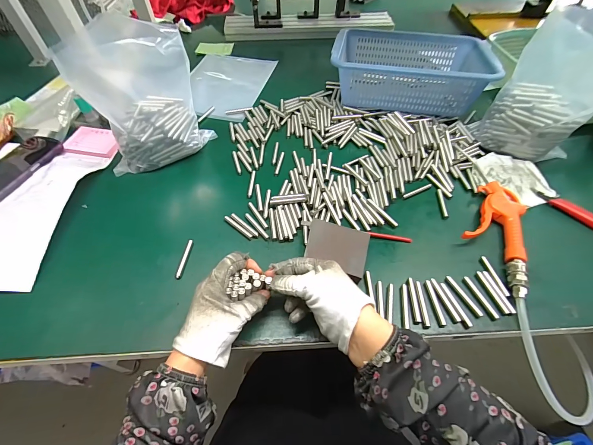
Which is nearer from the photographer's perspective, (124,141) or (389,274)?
(389,274)

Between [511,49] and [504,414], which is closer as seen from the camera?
[504,414]

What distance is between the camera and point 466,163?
50.0 cm

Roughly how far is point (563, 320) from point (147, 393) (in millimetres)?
471

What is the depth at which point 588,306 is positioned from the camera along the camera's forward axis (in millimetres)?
364

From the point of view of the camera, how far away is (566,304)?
1.170 feet

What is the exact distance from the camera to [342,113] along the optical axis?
0.600 meters

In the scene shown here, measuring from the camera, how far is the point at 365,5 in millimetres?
1053

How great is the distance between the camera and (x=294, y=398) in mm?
506

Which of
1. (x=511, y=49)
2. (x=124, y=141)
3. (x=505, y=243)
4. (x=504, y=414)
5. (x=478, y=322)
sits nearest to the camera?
(x=504, y=414)

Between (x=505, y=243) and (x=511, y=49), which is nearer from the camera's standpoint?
(x=505, y=243)

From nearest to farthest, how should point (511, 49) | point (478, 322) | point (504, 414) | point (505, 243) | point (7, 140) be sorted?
1. point (504, 414)
2. point (478, 322)
3. point (505, 243)
4. point (7, 140)
5. point (511, 49)

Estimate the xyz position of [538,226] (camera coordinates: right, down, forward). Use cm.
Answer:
(35.1, 0.6, 42.0)

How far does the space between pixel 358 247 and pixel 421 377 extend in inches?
6.55

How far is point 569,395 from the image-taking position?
45.7 centimetres

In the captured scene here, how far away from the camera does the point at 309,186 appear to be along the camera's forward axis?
1.544ft

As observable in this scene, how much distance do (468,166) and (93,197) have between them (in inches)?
24.97

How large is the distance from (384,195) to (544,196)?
0.260 metres

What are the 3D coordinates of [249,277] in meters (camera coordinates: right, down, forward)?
(-0.053, 0.062, 0.325)

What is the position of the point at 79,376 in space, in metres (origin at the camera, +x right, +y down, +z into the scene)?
(-0.509, 0.359, 0.679)

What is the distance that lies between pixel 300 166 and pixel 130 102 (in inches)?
11.73

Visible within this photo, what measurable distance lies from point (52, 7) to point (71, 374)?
2.355 ft

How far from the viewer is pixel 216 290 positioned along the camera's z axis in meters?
0.306
